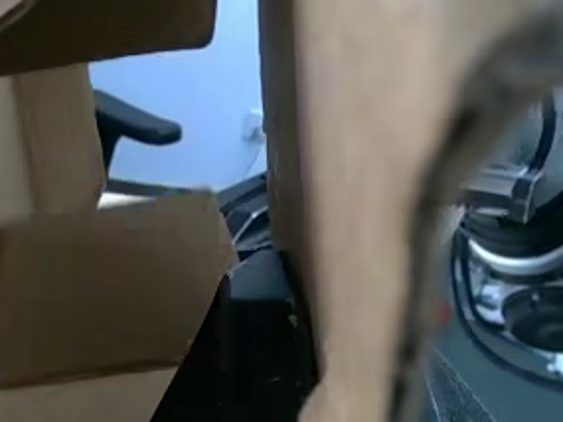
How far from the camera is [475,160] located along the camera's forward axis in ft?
0.176

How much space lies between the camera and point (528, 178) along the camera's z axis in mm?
354

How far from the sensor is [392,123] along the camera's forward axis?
2.28 inches

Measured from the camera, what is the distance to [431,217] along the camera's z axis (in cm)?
5.6

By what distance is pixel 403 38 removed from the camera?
57 millimetres

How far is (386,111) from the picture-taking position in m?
0.059

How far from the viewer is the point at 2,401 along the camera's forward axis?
147 millimetres
